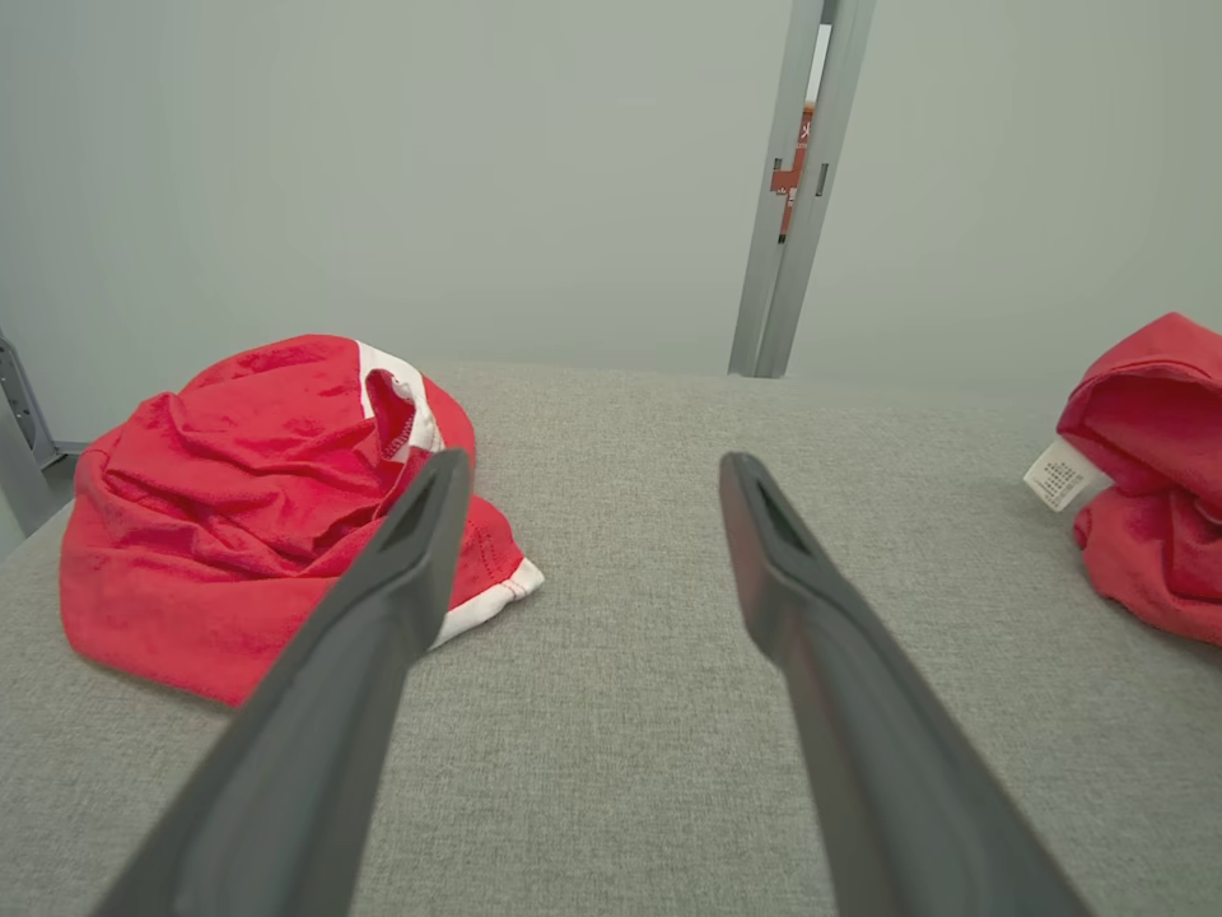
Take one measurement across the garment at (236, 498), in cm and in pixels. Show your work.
Physical span: about 21.2 cm
Edge pixels: (88, 655), (378, 350)
Span in the image = sqrt((378 - 88)^2 + (655 - 350)^2) = 421 px
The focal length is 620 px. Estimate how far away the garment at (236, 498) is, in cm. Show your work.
Distance from the camera = focal length * physical span / span in the image = 620 * 21.2 / 421 = 31.2 cm
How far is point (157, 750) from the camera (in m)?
0.21
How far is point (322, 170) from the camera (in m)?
0.69
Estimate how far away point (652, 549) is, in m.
0.29
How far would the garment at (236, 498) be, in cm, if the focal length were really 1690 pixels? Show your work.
Distance from the camera = focal length * physical span / span in the image = 1690 * 21.2 / 421 = 85.1 cm
